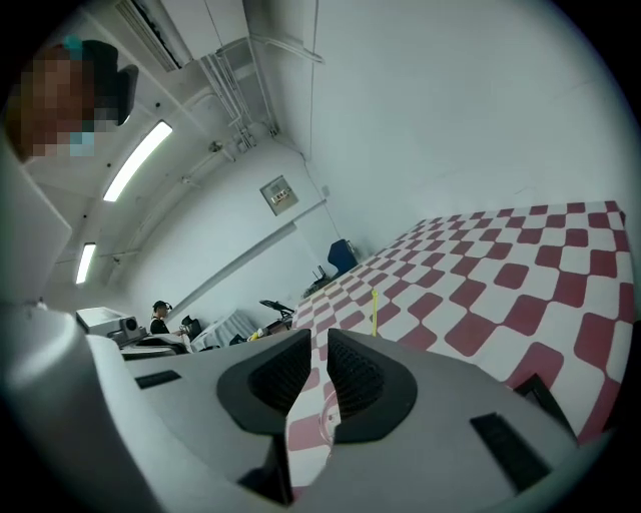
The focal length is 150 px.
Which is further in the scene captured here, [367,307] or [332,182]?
[332,182]

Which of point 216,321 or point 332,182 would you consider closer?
point 332,182

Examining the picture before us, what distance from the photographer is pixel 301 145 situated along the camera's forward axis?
6.728 ft

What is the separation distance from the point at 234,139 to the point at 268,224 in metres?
1.567

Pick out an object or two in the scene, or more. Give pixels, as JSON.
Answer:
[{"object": "stick", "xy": [375, 312]}]

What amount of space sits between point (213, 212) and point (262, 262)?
1.291m

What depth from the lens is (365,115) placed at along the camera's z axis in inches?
28.85

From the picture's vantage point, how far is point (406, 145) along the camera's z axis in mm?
651

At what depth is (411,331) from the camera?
289 millimetres

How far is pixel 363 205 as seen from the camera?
1.640 metres

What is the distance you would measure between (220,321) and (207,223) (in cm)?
172.8

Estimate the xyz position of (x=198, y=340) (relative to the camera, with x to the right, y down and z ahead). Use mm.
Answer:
(-1777, 1265, 1685)

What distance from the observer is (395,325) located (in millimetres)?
336

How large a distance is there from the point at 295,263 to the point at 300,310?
1.941 metres

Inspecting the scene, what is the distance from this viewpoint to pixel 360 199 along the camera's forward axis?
1608 mm

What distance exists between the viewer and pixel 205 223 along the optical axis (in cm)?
237.8

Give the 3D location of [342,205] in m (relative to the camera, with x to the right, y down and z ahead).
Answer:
(0.336, -0.738, 2.246)

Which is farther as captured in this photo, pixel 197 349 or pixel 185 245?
pixel 185 245
